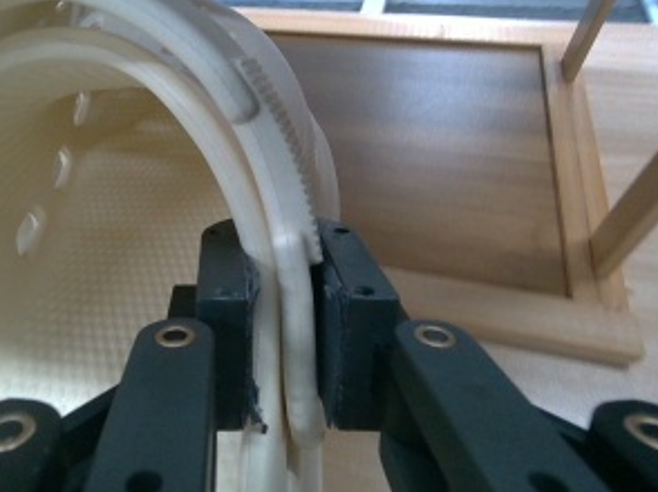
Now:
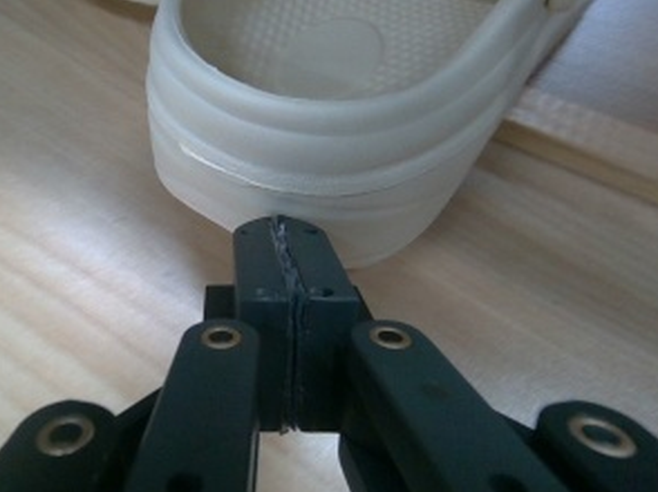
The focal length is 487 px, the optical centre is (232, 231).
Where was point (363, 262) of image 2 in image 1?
hidden
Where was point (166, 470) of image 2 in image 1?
on the gripper
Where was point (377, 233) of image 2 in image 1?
hidden
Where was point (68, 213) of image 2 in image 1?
out of view
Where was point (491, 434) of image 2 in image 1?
on the gripper
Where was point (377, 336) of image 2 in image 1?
on the gripper
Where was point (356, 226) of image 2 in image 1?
hidden
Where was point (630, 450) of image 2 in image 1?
on the gripper
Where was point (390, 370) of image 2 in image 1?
on the gripper
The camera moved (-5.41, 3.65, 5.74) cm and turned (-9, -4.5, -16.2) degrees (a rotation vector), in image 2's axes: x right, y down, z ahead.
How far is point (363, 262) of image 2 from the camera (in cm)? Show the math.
Same point in image 1: hidden, so can't triangulate
Estimated depth ≈ 13.9 cm
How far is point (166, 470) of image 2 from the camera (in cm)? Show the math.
Same point in image 1: it moves with the camera, so can't triangulate
Estimated depth ≈ 5.0 cm
